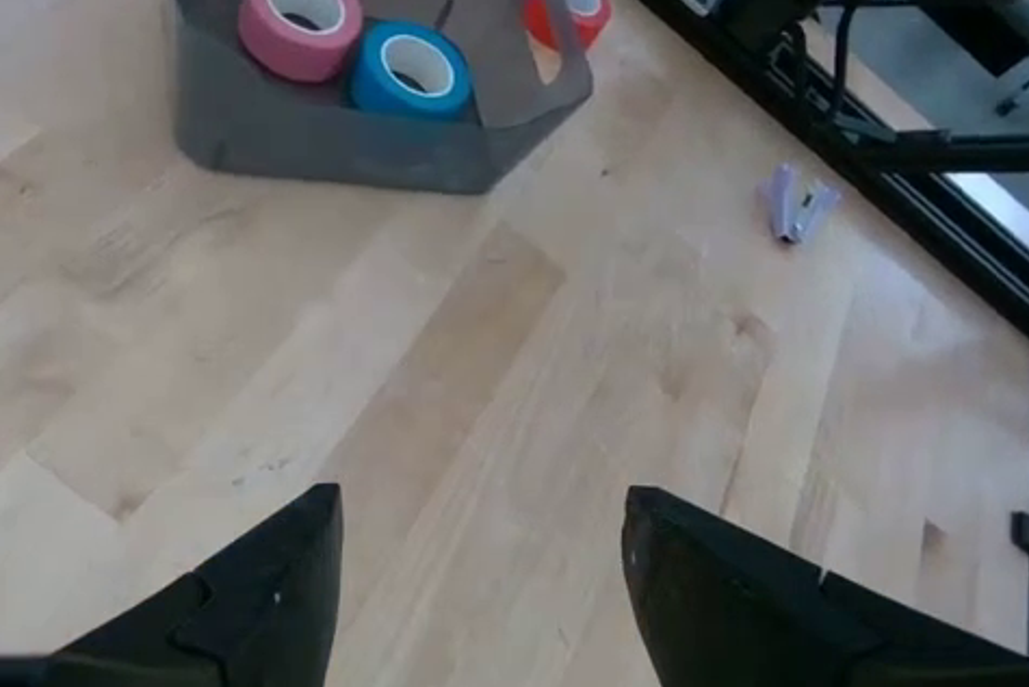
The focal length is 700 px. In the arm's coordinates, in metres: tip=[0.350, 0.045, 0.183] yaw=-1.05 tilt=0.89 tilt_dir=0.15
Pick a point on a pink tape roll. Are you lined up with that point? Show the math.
Pink tape roll: pixel (300, 20)
Spot straight below the gripper: (238, 641)
Gap right in the picture ~ -0.009 m (measured in the arm's xy plane; from this camera angle, the point appears right of the landing spot)
Gap up in the picture ~ 0.304 m
Picture right, in the arm's axes = (cos(yaw), sin(yaw)) = (cos(-1.05), sin(-1.05)) = (0.498, -0.867)
Picture up, in the arm's axes = (-sin(yaw), cos(yaw)) = (0.867, 0.498)
Move = gap right * picture right + gap up * picture up = -0.009 * (0.498, -0.867) + 0.304 * (0.867, 0.498) = (0.259, 0.159) m
New position = tip + move = (0.350, 0.045) + (0.259, 0.159) = (0.609, 0.204) m
Distance to move = sqrt(0.259**2 + 0.159**2) = 0.304 m
Lined up (within 0.02 m)? 0.304 >= 0.02, so no
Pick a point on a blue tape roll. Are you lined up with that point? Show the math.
Blue tape roll: pixel (410, 81)
Spot straight below the gripper: (238, 641)
Gap right in the picture ~ 0.058 m
Gap up in the picture ~ 0.298 m
Picture right, in the arm's axes = (cos(yaw), sin(yaw)) = (cos(-1.05), sin(-1.05)) = (0.498, -0.867)
Picture up, in the arm's axes = (-sin(yaw), cos(yaw)) = (0.867, 0.498)
Move = gap right * picture right + gap up * picture up = 0.058 * (0.498, -0.867) + 0.298 * (0.867, 0.498) = (0.287, 0.098) m
New position = tip + move = (0.350, 0.045) + (0.287, 0.098) = (0.637, 0.143) m
Distance to move = sqrt(0.287**2 + 0.098**2) = 0.303 m
Lined up (within 0.02 m)? 0.303 >= 0.02, so no
